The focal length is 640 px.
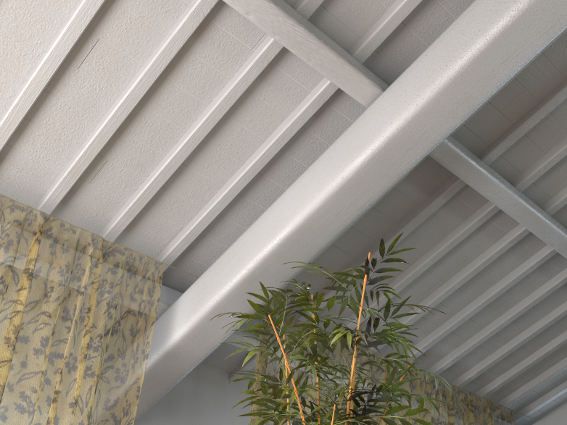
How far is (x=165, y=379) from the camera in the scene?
427 cm

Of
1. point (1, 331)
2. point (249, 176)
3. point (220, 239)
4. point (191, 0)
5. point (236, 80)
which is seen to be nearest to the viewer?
point (191, 0)

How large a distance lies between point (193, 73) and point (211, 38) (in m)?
0.22

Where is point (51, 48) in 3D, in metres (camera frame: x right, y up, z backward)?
(-1.13, 0.80, -3.18)

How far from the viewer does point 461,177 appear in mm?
4037

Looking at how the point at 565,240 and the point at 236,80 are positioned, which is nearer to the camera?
the point at 236,80

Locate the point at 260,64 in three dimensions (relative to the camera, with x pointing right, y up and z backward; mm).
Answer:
(-121, 791, -3456)

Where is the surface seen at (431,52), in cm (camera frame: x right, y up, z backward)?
(75, 81, -329)

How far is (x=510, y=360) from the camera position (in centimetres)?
618

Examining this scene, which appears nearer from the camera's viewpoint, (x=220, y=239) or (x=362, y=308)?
(x=362, y=308)

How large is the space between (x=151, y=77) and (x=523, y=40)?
186cm

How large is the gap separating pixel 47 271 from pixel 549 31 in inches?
339

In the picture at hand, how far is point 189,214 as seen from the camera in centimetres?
413

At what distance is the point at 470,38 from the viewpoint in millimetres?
3119

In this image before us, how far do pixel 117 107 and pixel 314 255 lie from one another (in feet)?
4.51

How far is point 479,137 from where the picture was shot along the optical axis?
4.20m

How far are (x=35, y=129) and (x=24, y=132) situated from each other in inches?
2.5

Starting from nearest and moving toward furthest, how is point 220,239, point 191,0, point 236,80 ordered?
point 191,0 → point 236,80 → point 220,239

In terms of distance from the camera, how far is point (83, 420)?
9.03 meters

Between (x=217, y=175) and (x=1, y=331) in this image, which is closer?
(x=217, y=175)

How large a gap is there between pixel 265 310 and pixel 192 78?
1.31 meters

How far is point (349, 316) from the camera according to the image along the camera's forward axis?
17.0ft

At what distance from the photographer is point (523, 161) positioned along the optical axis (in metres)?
4.42
